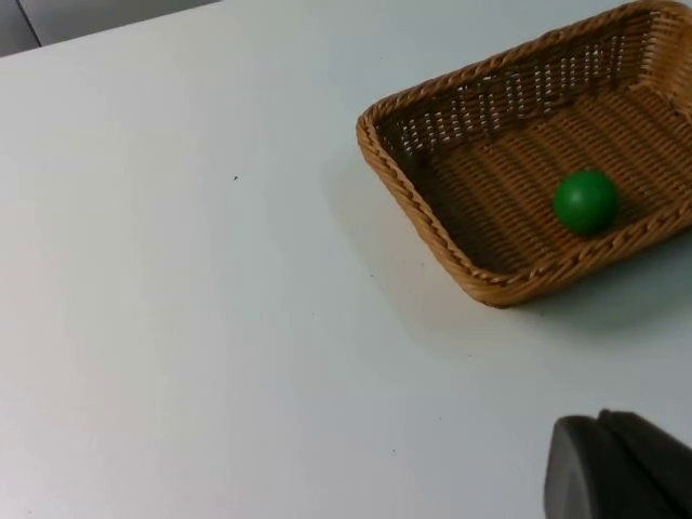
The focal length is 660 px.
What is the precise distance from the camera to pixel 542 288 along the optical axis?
398 mm

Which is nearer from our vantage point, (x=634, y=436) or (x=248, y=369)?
(x=634, y=436)

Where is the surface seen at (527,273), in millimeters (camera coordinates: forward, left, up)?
(395, -105, -1)

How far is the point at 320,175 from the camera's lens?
539mm

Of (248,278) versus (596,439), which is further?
(248,278)

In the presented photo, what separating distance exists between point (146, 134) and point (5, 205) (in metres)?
0.128

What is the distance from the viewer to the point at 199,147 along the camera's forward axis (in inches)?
22.43

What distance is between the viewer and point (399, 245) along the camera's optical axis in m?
0.489

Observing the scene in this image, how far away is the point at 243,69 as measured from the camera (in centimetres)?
63.3

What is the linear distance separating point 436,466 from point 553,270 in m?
0.135

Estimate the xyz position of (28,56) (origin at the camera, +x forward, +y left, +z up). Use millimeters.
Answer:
(671, 322, 216)

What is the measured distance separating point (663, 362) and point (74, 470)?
1.215ft

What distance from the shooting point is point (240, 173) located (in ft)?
1.797

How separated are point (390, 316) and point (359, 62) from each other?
0.946 ft

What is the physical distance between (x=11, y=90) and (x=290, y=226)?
1.103 feet

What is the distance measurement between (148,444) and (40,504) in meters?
0.068

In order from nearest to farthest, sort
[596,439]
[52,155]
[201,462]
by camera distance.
[596,439], [201,462], [52,155]

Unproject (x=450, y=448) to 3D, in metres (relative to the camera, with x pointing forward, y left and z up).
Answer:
(0.399, -0.060, -0.106)

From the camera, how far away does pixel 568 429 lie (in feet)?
0.369

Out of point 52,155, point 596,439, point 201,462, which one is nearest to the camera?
point 596,439

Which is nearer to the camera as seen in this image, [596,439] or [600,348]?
[596,439]

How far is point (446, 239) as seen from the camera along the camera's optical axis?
1.371 ft

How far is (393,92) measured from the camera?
0.600m
